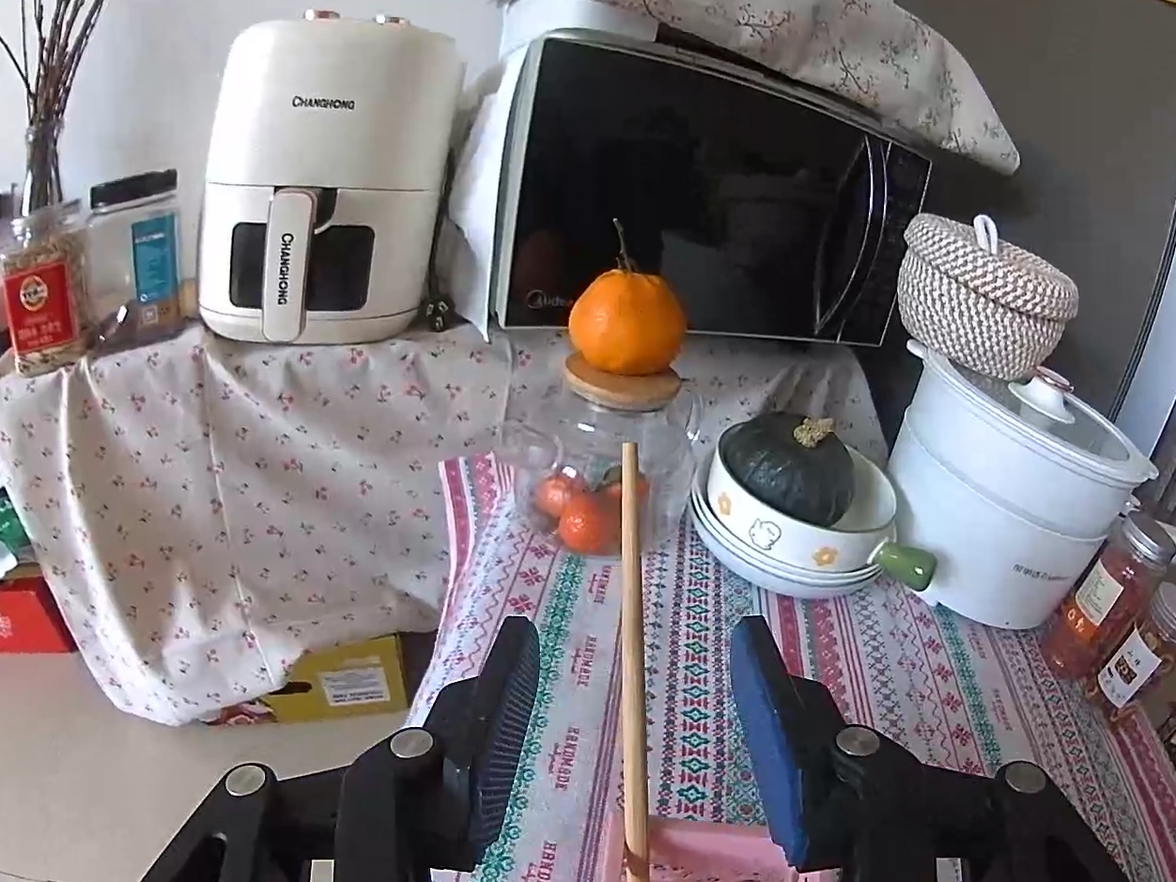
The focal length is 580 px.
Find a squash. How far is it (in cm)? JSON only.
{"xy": [787, 459], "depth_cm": 40.3}
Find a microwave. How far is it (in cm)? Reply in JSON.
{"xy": [766, 196], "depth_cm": 49.3}
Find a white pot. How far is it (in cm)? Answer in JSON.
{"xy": [1032, 447], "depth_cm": 34.3}
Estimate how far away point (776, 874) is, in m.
0.18
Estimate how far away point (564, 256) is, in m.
0.44
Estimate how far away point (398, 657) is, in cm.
56.1
